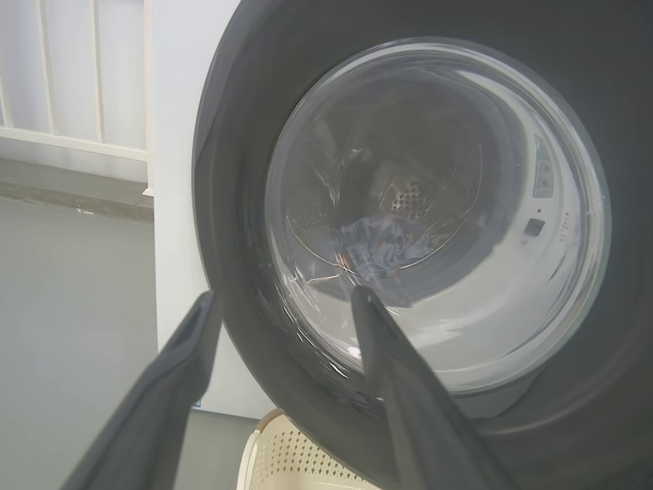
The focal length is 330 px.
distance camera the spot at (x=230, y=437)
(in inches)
Approx. 21.8 inches.
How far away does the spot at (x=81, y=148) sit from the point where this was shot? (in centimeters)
Approx. 115.6 centimeters.
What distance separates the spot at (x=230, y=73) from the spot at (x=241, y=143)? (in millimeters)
Approx. 70 millimeters.
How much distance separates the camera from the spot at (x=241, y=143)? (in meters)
Approx. 0.364 meters.
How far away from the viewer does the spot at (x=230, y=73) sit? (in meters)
Approx. 0.322 meters.
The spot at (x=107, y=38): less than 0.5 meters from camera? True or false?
False.
